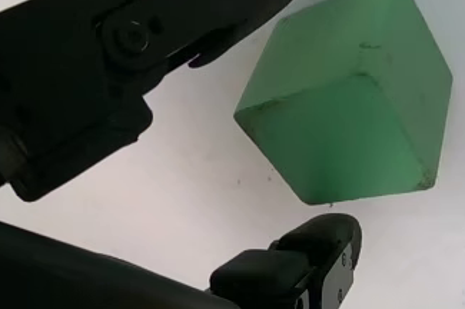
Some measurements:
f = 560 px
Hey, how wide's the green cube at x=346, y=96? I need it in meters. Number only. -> 0.068
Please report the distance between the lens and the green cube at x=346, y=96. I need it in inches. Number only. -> 6.0
